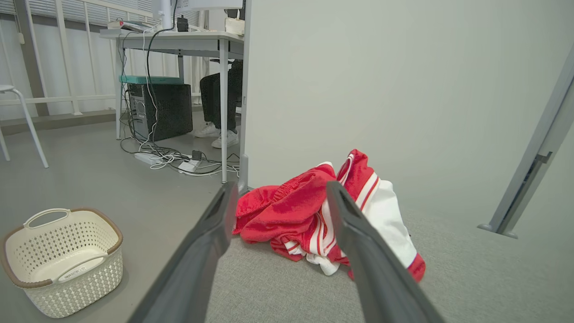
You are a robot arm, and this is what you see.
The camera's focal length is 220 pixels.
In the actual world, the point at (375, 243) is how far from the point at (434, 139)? approx. 788 mm
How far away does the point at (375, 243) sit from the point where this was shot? approx. 68 mm
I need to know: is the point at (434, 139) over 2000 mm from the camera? no
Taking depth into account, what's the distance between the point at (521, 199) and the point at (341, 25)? approx. 784 mm
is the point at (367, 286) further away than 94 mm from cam no
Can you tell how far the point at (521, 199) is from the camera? approx. 637 mm
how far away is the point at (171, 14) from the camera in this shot approx. 1239 mm
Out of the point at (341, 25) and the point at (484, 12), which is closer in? the point at (484, 12)
